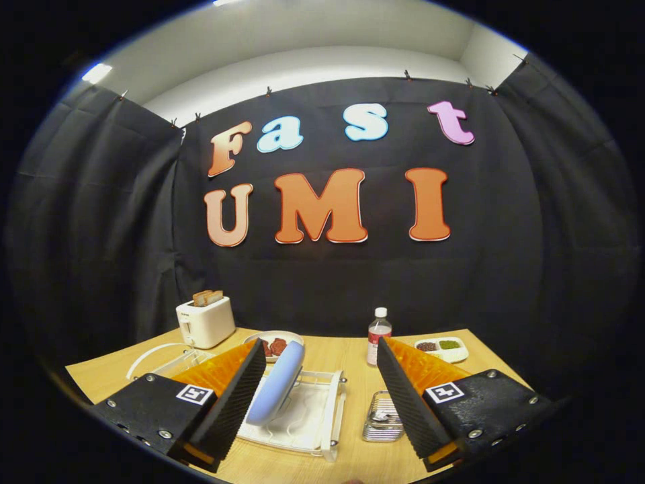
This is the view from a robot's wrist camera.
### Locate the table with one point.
column 349, row 363

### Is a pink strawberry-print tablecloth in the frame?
No.

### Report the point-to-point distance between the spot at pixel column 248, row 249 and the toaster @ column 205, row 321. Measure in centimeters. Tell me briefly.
About 39.0cm apart.

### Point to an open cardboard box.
No open cardboard box in view, so I can't say.

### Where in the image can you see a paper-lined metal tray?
This image doesn't seem to have a paper-lined metal tray in it.

